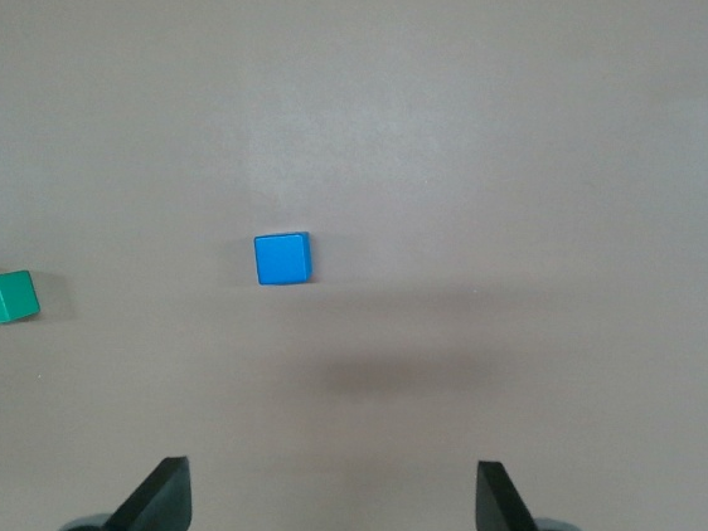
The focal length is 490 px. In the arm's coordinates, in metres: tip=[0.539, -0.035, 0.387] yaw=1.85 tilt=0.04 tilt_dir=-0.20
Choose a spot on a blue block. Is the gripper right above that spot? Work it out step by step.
Blue block: at (284, 261)
Where the gripper would land: (363, 294)
Offset right in the image ~ -0.078 m
Offset up in the image ~ 0.043 m
Image right, in the arm's axes = (cos(yaw), sin(yaw)) = (cos(1.85), sin(1.85)) = (-0.276, 0.961)
Image up, in the arm's axes = (-sin(yaw), cos(yaw)) = (-0.961, -0.276)
Move = offset right * image right + offset up * image up = -0.078 * (-0.276, 0.961) + 0.043 * (-0.961, -0.276) = (-0.020, -0.087) m
Goal = tip + move = (0.539, -0.035) + (-0.020, -0.087) = (0.519, -0.122) m
Length of the move = sqrt((-0.020)**2 + (-0.087)**2) = 0.089 m
Lined up (within 0.02 m)? 0.089 >= 0.02, so no
